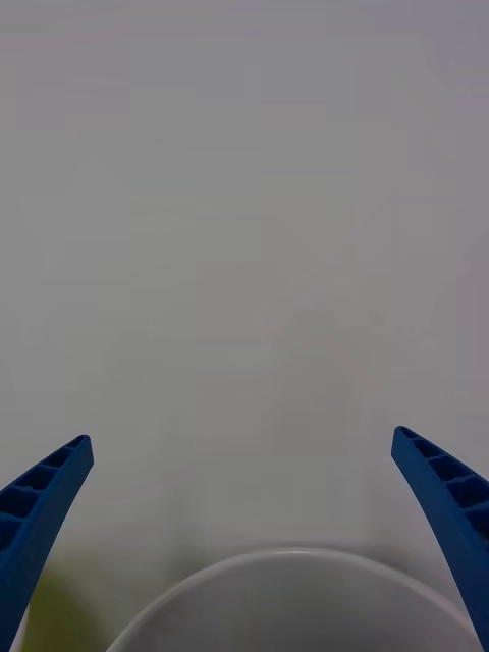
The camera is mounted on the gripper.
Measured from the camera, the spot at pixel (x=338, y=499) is 0.22 m away.
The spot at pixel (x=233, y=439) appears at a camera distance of 0.21 m.
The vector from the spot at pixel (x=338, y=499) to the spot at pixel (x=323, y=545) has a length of 0.03 m.
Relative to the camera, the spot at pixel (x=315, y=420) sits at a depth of 0.21 m.
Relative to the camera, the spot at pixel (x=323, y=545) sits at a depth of 0.23 m.
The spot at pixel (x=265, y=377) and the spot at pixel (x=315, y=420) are 0.03 m apart.
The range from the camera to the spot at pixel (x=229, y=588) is 0.21 m.
